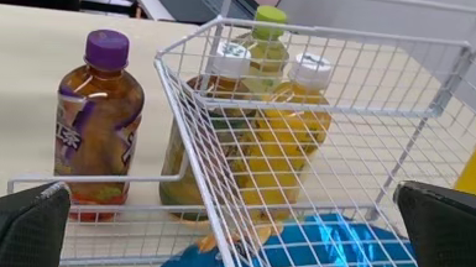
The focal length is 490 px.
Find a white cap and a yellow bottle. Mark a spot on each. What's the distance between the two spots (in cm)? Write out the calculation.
White cap: pixel (312, 69), depth ≈ 35.2 cm
Yellow bottle: pixel (287, 136), depth ≈ 36.6 cm
Offset across the image ≈ 5.1 cm
Depth offset = 36.6 − 35.2 = 1.4 cm
Distance = √(offset across the image² + depth offset²) = √(5.1² + 1.4²) = 5.3 cm
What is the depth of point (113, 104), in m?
0.336
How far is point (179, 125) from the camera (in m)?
0.220
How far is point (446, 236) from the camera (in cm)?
8.4
